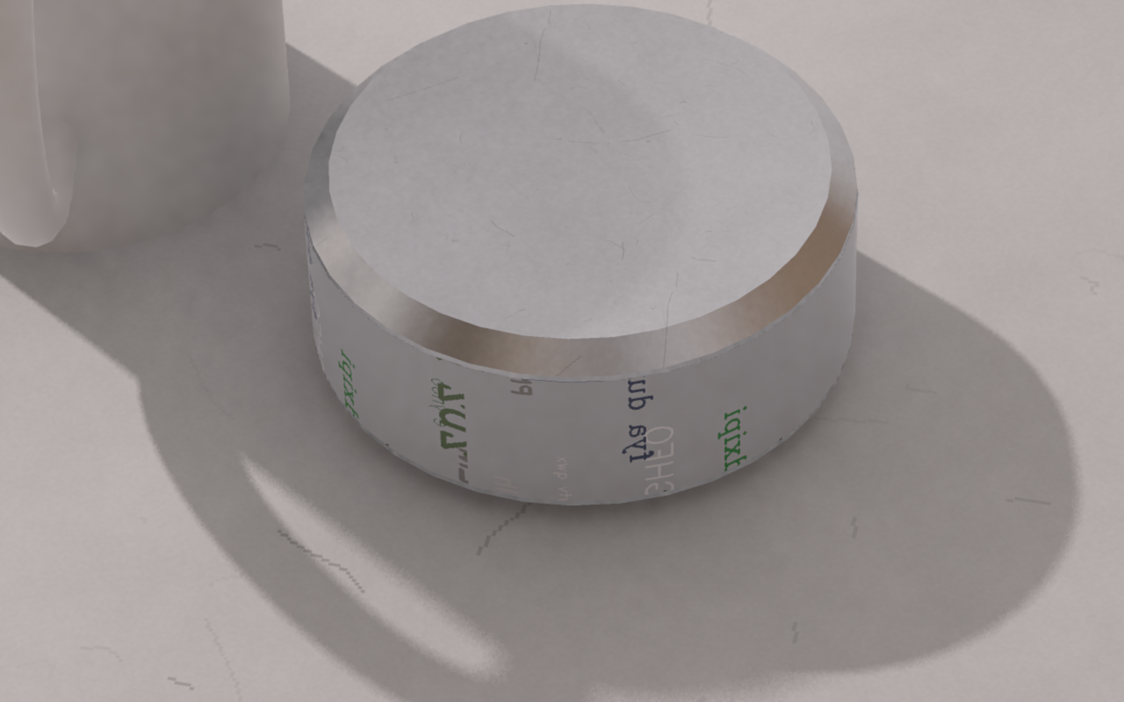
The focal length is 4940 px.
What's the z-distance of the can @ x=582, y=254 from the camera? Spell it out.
seventy-four centimetres
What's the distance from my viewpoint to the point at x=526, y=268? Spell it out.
seventy-four centimetres
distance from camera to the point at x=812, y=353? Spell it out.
seventy-five centimetres
